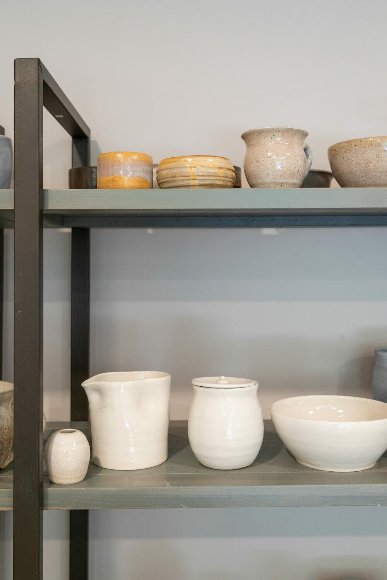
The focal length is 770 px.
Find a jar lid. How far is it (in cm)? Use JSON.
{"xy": [223, 382], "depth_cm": 115.6}
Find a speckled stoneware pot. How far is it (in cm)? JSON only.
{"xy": [196, 172], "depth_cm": 113.2}
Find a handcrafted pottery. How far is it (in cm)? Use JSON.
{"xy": [129, 418], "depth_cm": 112.6}
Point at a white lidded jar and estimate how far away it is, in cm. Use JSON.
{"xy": [225, 422], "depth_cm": 112.1}
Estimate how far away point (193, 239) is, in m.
1.436
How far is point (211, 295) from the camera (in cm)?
143.5
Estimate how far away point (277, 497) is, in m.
1.082
